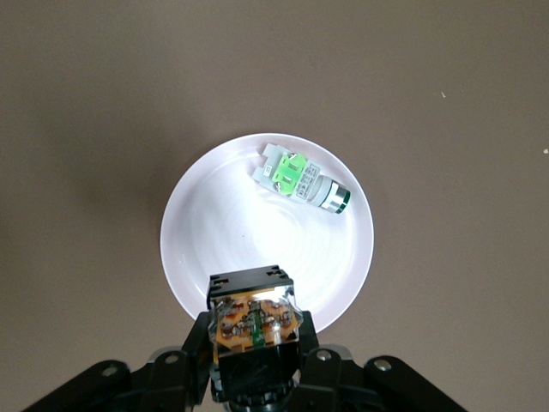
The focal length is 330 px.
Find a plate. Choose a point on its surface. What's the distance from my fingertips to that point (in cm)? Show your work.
Where the fingertips would meet: pixel (254, 328), depth ≈ 16.4 cm
Plate: pixel (224, 223), depth ≈ 29.2 cm
Ahead = object depth - fingertip depth = 29.2 - 16.4 = 12.8 cm
Right of the fingertips ≈ -3.5 cm
Down from the fingertips ≈ -4.5 cm
Total distance = √(ahead² + right² + down²) = √(12.8² + (-3.5)² + (-4.5)²) = 14.0 cm
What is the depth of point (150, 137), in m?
0.282
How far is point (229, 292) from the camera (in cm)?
12.9
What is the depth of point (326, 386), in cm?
9.3
